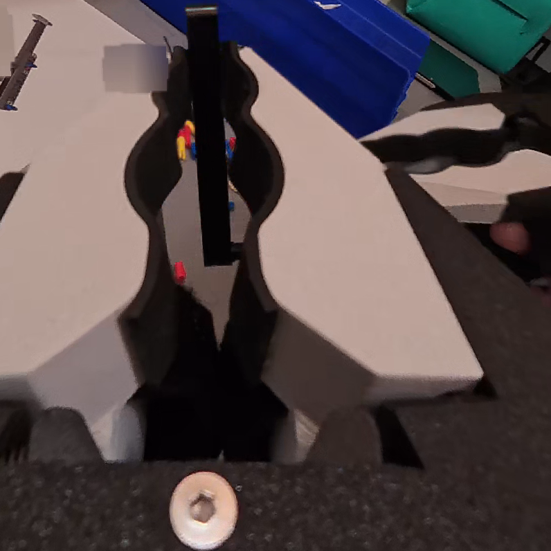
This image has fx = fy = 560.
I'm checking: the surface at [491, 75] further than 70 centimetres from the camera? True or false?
True.
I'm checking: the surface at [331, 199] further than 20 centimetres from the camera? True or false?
False.
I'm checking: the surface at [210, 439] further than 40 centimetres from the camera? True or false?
False.
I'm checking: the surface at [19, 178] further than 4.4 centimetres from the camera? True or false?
True.
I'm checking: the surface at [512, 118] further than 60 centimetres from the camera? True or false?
False.
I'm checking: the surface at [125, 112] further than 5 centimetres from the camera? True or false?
True.
